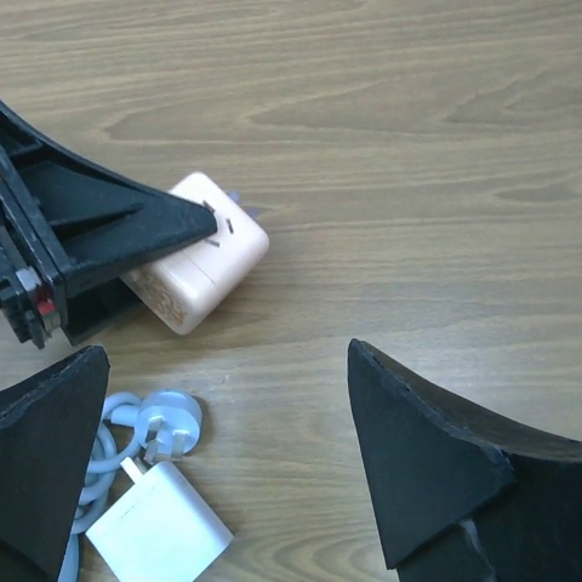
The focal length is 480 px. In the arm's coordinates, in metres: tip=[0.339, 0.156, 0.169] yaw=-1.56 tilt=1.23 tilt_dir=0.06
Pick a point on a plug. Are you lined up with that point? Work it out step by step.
Plug: pixel (160, 534)
Spot straight below the gripper: (272, 410)
Offset right in the picture: about -0.056 m
Offset up in the picture: about -0.063 m
Picture right, in the arm's axes = (cos(yaw), sin(yaw)) = (cos(-1.56), sin(-1.56)) = (0.011, -1.000)
Picture up, in the arm's axes = (-sin(yaw), cos(yaw)) = (1.000, 0.011)
Move = offset right * picture right + offset up * picture up = -0.056 * (0.011, -1.000) + (-0.063) * (1.000, 0.011) = (-0.064, 0.055) m
Goal = tip + move = (0.339, 0.156) + (-0.064, 0.055) = (0.275, 0.211) m
Length of the move = sqrt((-0.064)^2 + 0.055^2) = 0.084 m
Lined up (within 0.02 m)? 0.084 >= 0.02, so no
